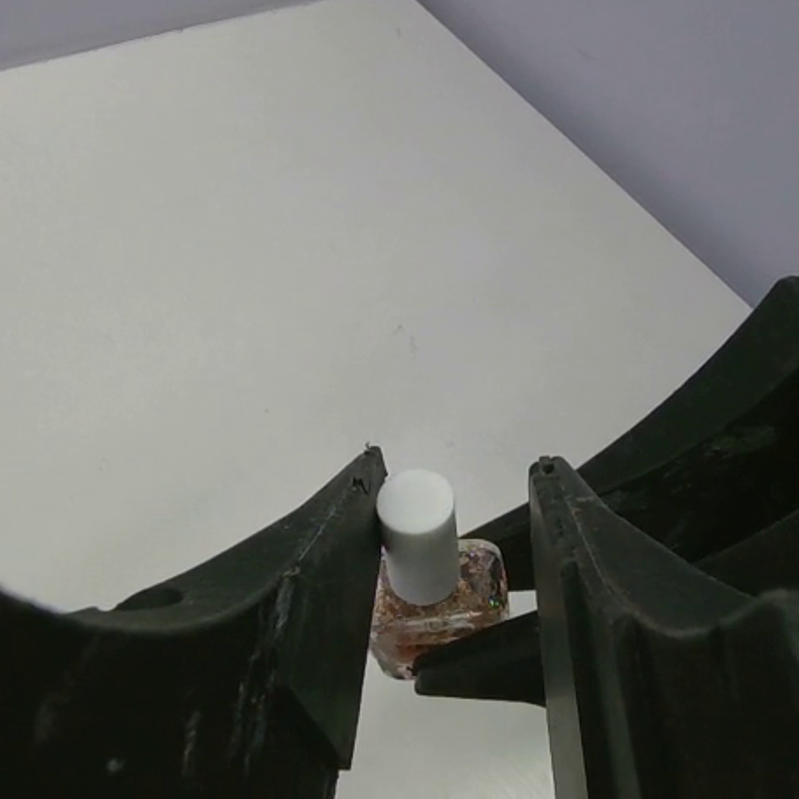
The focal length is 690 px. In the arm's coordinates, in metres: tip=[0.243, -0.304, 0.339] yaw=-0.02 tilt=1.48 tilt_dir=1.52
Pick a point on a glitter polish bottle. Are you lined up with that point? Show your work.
Glitter polish bottle: at (443, 583)
Spot straight below the gripper: (293, 713)
Gap right in the picture ≈ 0.000 m
Gap up in the picture ≈ -0.021 m (as if seen from straight overhead; perspective puts the point's pixel above the landing spot)
Picture right, in the arm's axes = (cos(yaw), sin(yaw)) = (cos(-0.02), sin(-0.02)) = (1.000, -0.020)
Picture up, in the arm's axes = (-sin(yaw), cos(yaw)) = (0.020, 1.000)
Move = gap right × picture right + gap up × picture up = 0.000 × (1.000, -0.020) + (-0.021) × (0.020, 1.000) = (0.000, -0.021) m
Target = tip + move = (0.243, -0.304) + (0.000, -0.021) = (0.243, -0.325) m
Length of the move = √(0.000² + (-0.021)²) = 0.021 m
Lined up (within 0.02 m)? 0.021 ≥ 0.02, so no
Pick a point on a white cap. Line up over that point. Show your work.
White cap: at (415, 499)
Spot straight below the gripper: (293, 713)
Gap right in the picture ≈ -0.012 m (as if seen from straight overhead; perspective puts the point's pixel right of the landing spot)
Gap up in the picture ≈ -0.012 m (as if seen from straight overhead; perspective puts the point's pixel above the landing spot)
Picture right, in the arm's axes = (cos(yaw), sin(yaw)) = (cos(-0.02), sin(-0.02)) = (1.000, -0.020)
Picture up, in the arm's axes = (-sin(yaw), cos(yaw)) = (0.020, 1.000)
Move = gap right × picture right + gap up × picture up = -0.012 × (1.000, -0.020) + (-0.012) × (0.020, 1.000) = (-0.012, -0.012) m
Target = tip + move = (0.243, -0.304) + (-0.012, -0.012) = (0.231, -0.316) m
Length of the move = √((-0.012)² + (-0.012)²) = 0.017 m
Lined up before moving (within 0.02 m)? 0.017 < 0.02, so yes
